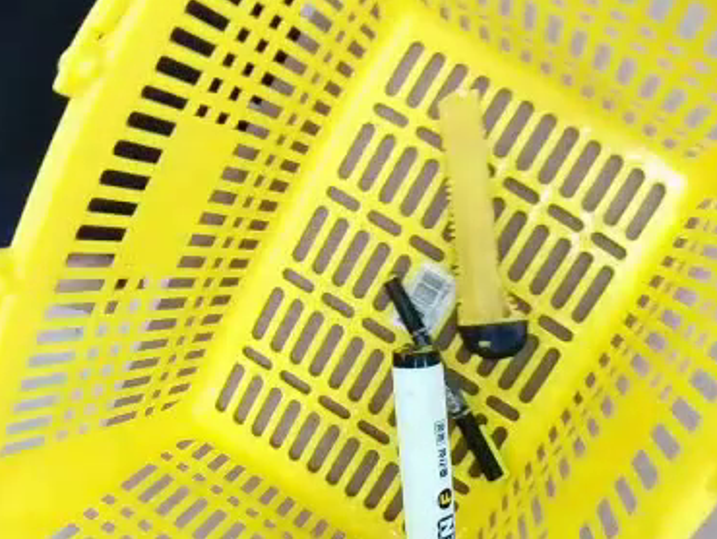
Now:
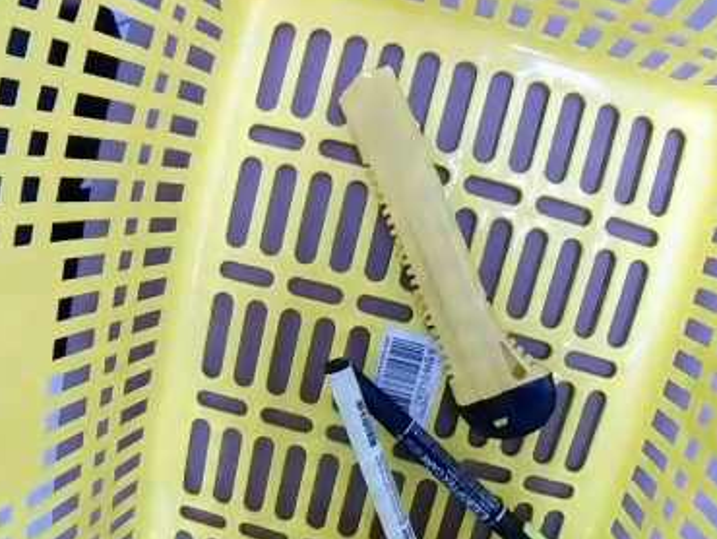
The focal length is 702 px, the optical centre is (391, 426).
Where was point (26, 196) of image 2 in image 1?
[231, 97]
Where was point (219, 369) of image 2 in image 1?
[304, 257]
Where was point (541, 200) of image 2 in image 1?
[552, 206]
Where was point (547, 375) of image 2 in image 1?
[523, 320]
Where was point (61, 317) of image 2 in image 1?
[222, 176]
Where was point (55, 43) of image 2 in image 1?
[275, 16]
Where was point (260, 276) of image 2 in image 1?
[351, 203]
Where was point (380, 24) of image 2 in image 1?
[479, 60]
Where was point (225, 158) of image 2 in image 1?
[353, 118]
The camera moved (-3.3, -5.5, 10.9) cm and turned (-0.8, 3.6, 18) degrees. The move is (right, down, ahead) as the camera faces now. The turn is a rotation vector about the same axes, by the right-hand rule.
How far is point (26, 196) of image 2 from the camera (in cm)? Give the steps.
In image 1: (231, 97)
Lens distortion: too large to triangulate
Depth by eye: about 15.4 cm
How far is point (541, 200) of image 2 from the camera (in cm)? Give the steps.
In image 1: (552, 206)
Lens distortion: too large to triangulate
Depth by eye: about 24.8 cm
